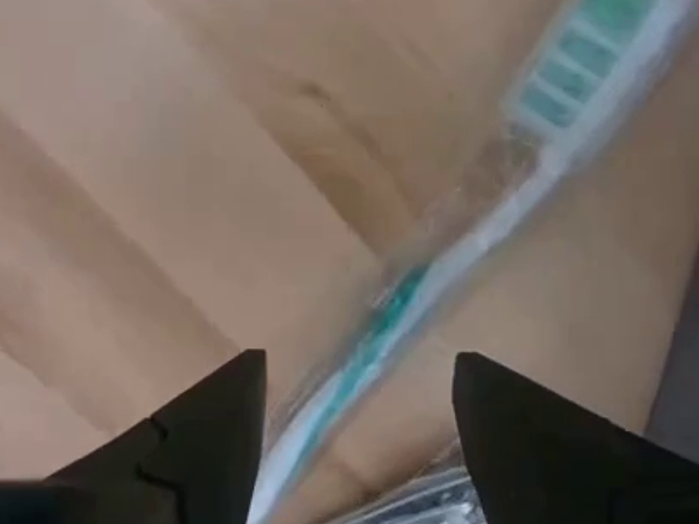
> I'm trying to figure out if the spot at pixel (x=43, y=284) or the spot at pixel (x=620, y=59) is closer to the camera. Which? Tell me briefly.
Going with the spot at pixel (x=620, y=59).
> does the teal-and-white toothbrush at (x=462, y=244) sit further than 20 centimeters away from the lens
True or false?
False
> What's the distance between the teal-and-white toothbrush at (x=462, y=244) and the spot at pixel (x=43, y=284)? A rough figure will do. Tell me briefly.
Estimated: 10 centimeters.
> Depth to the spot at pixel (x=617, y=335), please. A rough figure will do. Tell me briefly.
14 centimeters or so.
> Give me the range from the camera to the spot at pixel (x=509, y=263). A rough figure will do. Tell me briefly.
Estimated at 13 centimeters.
